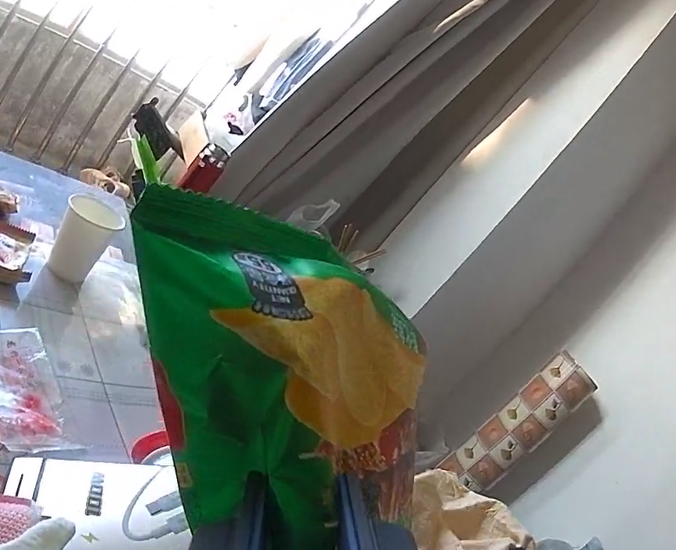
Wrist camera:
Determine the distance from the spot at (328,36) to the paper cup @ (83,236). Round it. 5 feet
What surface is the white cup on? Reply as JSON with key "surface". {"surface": "table"}
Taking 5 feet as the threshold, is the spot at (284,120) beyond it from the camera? no
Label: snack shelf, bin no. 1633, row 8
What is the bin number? The bin number is 1633.
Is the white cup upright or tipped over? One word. Upright
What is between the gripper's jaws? A green chip bag is between the gripper's jaws.
